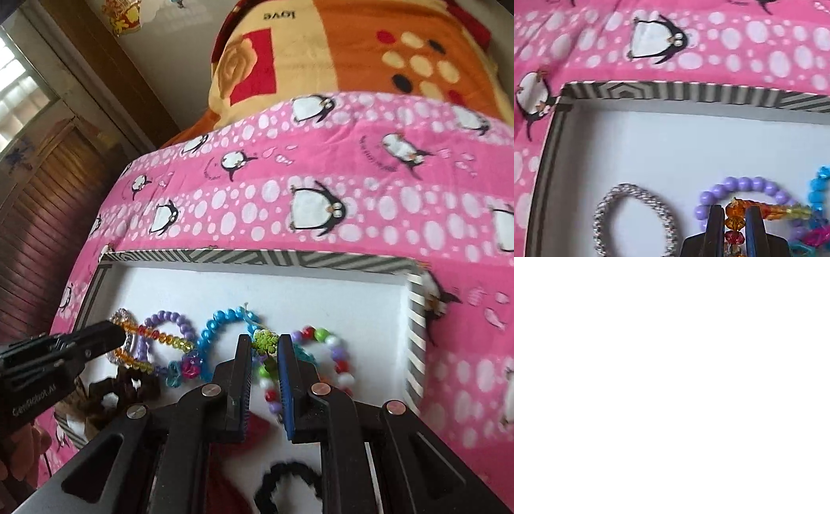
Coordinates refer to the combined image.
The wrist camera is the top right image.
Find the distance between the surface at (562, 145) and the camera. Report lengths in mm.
Close to 179mm.
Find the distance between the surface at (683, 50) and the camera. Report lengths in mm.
Close to 226mm.
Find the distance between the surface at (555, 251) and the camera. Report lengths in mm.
Close to 155mm.
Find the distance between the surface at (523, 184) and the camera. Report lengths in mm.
Close to 185mm.
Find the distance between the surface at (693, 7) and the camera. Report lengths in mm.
Close to 242mm.
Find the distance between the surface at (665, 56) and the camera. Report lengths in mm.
Close to 225mm.
